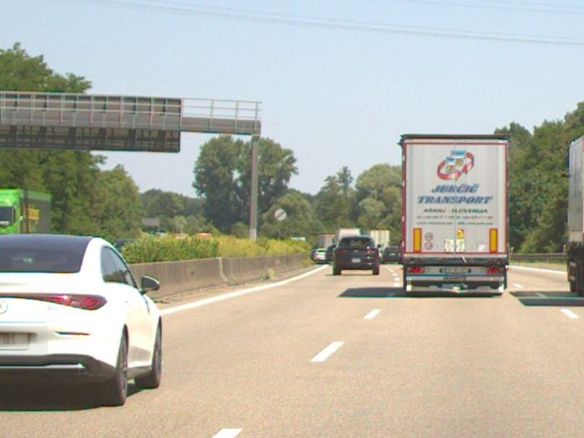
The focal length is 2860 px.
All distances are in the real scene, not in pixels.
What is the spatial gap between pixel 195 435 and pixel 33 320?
158 centimetres

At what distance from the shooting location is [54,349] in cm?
2186

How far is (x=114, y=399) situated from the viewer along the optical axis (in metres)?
22.6

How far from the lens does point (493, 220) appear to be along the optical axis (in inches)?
2646

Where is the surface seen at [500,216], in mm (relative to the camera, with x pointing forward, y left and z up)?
(67197, -4877, 76)

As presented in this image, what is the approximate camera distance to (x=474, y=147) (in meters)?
67.0

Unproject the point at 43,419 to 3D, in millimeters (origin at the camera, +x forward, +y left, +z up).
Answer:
(24702, 2122, -1700)

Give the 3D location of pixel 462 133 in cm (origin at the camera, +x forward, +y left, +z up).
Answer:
(6721, -400, 200)

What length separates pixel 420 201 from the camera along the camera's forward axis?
2656 inches

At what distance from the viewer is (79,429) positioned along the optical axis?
2355 centimetres

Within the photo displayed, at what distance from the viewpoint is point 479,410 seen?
2604 cm

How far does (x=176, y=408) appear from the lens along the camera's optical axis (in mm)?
26345

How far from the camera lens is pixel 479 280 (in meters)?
67.6
